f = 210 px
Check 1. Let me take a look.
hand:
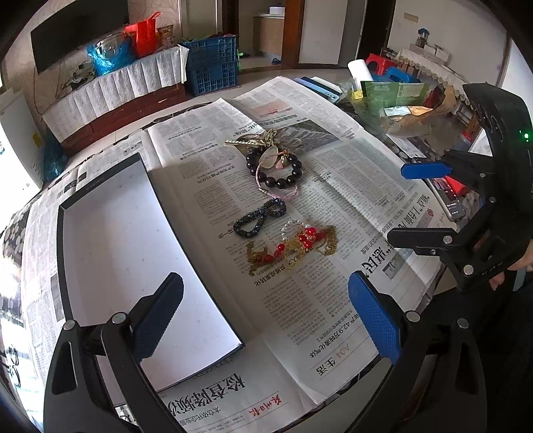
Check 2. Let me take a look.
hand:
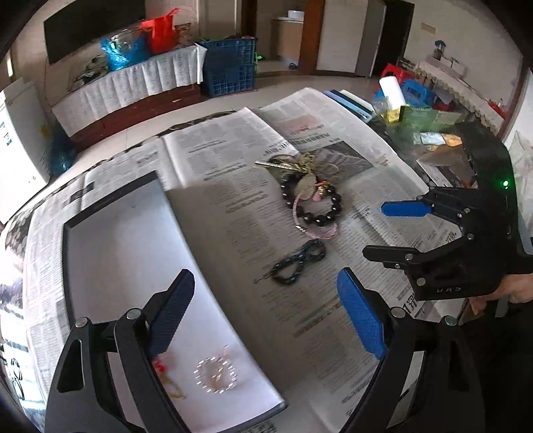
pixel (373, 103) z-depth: 366 mm
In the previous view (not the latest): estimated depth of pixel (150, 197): 260 mm
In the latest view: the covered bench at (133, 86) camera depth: 996 mm
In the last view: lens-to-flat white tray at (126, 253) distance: 210 mm
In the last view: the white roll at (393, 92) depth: 362 mm
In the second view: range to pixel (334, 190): 265 mm
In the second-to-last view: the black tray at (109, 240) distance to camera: 217 mm
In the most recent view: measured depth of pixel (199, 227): 238 mm
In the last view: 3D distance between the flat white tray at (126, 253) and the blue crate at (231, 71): 1669 mm
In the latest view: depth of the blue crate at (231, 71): 1331 mm
